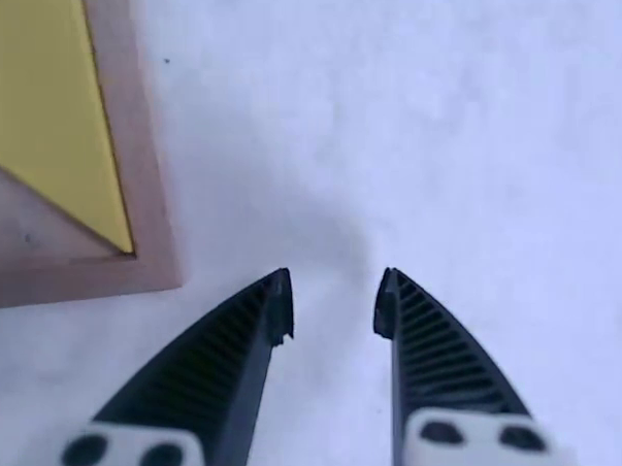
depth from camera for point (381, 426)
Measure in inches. 5.9 in
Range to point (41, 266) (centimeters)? 13.0 cm
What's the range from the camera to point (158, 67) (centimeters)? 12.5 cm
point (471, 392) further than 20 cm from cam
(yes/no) no
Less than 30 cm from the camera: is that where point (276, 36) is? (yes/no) yes
